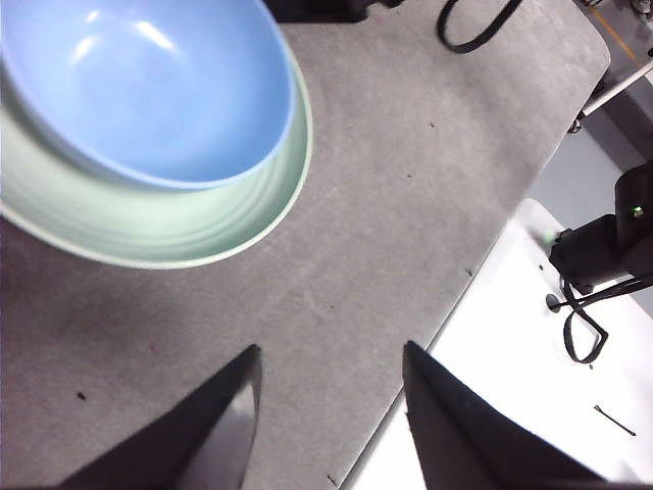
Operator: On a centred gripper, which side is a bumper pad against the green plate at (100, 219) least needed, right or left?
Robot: Right
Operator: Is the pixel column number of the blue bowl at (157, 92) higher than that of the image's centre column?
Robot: No
